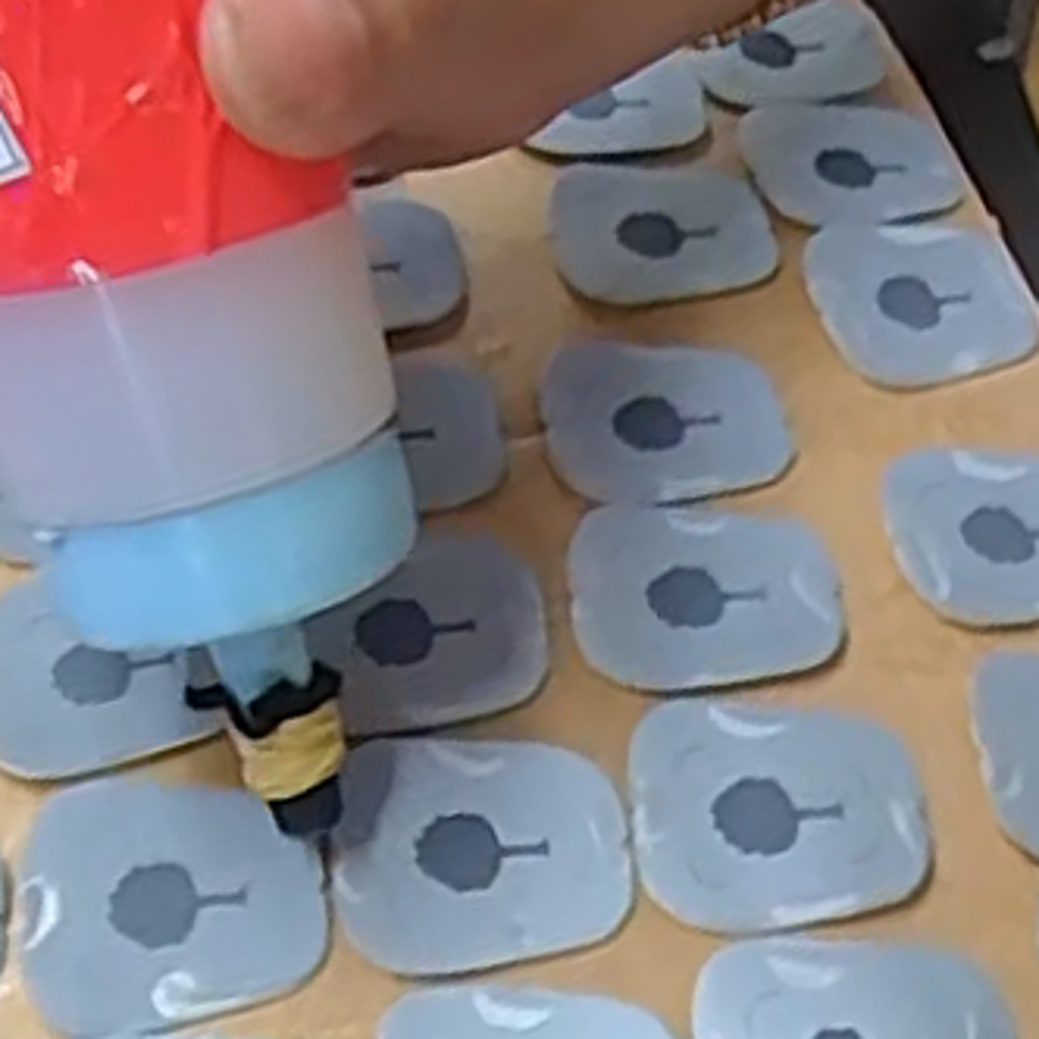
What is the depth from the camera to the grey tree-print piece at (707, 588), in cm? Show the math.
Edges: (570, 602), (844, 602)
Actual size parallel to the image plane ≈ 4.1 cm
Size in the image = 844 − 570 = 274 px
Focal length ≈ 1790 px
Distance from the camera = focal length × actual size ÷ size in the image = 1790 × 4.1 ÷ 274 = 26.8 cm
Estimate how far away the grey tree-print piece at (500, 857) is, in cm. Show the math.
Edges: (331, 867), (634, 867)
Actual size parallel to the image plane ≈ 4.0 cm
Size in the image = 634 − 331 = 303 px
Distance from the camera = focal length × actual size ÷ size in the image = 1790 × 4.0 ÷ 303 = 23.6 cm
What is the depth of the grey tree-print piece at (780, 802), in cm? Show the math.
Edges: (631, 821), (929, 821)
Actual size parallel to the image plane ≈ 4.0 cm
Size in the image = 929 − 631 = 298 px
Distance from the camera = focal length × actual size ÷ size in the image = 1790 × 4.0 ÷ 298 = 24.0 cm
